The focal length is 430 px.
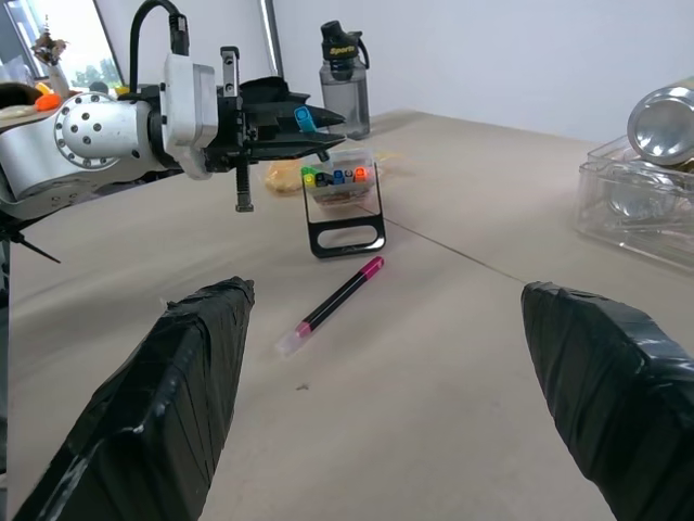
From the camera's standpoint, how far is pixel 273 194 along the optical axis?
0.60 metres

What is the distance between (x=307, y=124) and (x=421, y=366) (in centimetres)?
19.0

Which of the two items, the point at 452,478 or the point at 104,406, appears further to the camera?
the point at 452,478

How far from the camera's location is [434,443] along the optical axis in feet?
0.80

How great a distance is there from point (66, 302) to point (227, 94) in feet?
0.93

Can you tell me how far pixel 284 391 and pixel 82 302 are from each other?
10.17 inches

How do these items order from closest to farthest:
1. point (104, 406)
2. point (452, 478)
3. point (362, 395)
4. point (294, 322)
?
1. point (104, 406)
2. point (452, 478)
3. point (362, 395)
4. point (294, 322)

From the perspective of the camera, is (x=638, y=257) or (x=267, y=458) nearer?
(x=267, y=458)

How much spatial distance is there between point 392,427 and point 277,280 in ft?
0.65

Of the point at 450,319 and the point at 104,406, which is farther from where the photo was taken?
the point at 450,319

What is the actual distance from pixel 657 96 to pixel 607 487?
1.245 feet

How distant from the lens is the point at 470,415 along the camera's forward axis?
255mm

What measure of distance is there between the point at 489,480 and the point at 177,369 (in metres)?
0.21

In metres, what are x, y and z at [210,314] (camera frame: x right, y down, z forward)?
(-0.024, 0.010, 0.078)

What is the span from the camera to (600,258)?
0.38 m

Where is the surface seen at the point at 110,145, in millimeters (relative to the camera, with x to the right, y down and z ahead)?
(-167, -82, 301)

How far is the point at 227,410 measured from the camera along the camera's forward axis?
84 mm

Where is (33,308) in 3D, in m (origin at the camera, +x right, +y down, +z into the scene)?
(-0.310, 0.047, 0.419)

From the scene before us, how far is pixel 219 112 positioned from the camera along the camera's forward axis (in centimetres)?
29.4

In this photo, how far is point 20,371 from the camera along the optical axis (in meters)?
0.34

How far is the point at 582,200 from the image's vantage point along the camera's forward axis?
16.01 inches

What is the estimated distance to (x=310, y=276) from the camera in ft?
1.35

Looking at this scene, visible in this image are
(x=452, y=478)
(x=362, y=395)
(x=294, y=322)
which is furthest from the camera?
(x=294, y=322)
